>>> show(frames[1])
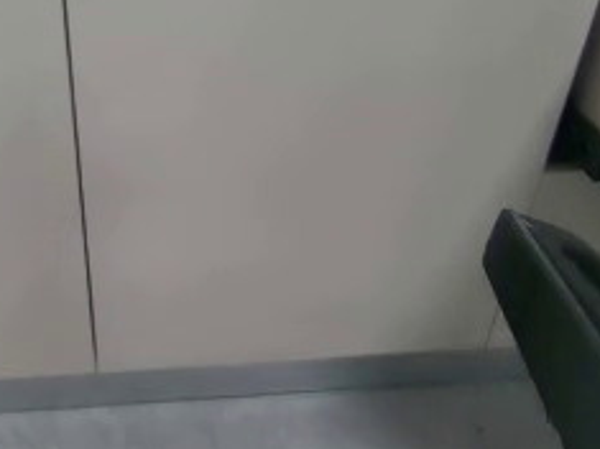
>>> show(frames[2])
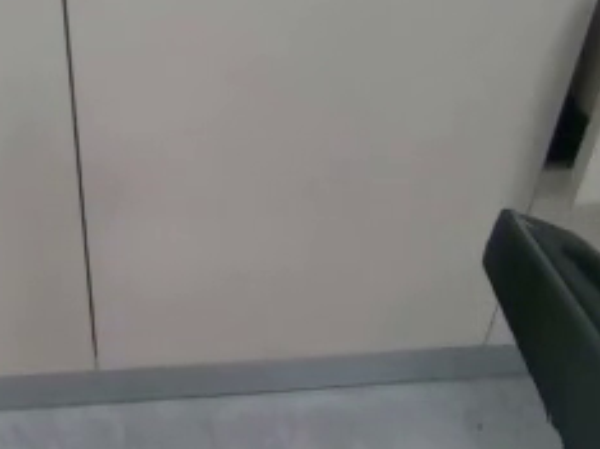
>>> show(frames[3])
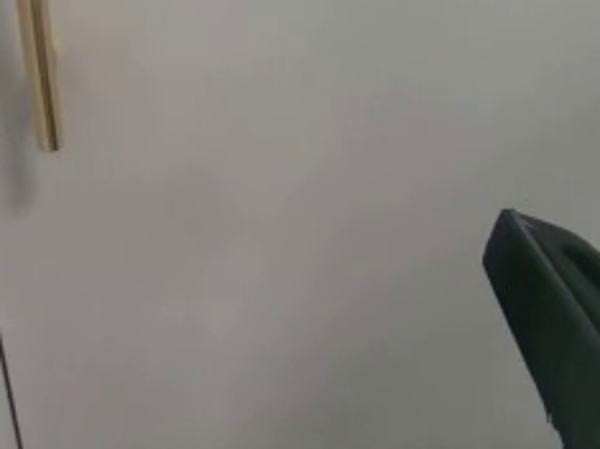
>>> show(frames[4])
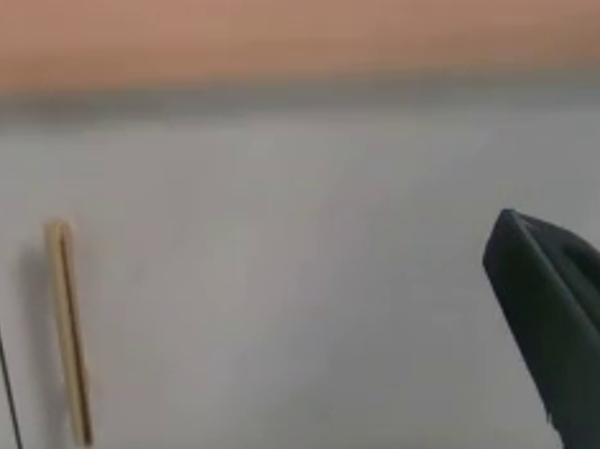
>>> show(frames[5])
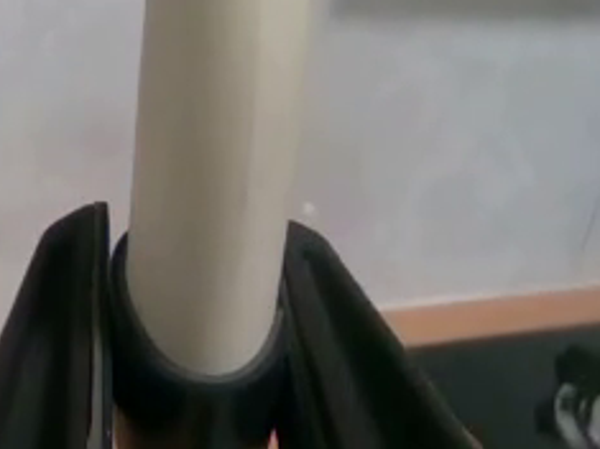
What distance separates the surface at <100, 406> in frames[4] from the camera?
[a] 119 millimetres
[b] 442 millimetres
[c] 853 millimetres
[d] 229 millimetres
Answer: [b] 442 millimetres
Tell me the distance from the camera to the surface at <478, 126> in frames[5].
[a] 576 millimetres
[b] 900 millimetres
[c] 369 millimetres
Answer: [b] 900 millimetres
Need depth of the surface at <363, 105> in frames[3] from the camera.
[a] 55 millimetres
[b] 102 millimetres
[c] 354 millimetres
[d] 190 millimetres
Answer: [c] 354 millimetres
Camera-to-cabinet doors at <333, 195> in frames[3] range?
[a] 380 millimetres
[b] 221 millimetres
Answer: [a] 380 millimetres
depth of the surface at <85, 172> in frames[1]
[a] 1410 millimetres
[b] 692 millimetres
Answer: [b] 692 millimetres
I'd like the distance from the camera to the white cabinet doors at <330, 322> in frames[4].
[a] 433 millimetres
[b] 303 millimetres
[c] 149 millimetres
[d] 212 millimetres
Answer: [a] 433 millimetres
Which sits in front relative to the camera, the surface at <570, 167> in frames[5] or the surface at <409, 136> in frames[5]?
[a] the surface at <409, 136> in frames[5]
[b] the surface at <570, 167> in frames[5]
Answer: [a] the surface at <409, 136> in frames[5]
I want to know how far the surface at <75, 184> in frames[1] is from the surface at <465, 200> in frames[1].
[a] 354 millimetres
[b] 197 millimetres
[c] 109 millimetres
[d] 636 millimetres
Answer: [a] 354 millimetres
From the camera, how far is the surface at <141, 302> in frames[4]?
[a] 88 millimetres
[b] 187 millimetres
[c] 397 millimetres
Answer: [c] 397 millimetres
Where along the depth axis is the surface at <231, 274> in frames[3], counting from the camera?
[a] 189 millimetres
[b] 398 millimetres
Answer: [b] 398 millimetres
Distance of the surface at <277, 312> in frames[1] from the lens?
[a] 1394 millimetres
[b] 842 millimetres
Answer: [b] 842 millimetres
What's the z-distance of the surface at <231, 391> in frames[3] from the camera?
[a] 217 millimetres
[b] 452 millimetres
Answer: [b] 452 millimetres
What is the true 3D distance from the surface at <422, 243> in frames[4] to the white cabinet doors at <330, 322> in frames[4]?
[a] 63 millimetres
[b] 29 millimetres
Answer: [a] 63 millimetres
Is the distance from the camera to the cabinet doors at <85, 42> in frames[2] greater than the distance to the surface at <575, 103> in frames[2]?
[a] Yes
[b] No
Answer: [b] No
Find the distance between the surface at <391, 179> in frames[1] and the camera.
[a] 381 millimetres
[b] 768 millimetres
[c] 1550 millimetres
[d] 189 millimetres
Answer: [b] 768 millimetres
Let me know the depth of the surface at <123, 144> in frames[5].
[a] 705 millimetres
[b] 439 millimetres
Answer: [a] 705 millimetres
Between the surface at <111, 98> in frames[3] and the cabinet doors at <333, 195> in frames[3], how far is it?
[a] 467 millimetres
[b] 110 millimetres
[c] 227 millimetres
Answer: [b] 110 millimetres
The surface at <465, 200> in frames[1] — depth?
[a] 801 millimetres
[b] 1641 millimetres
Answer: [a] 801 millimetres
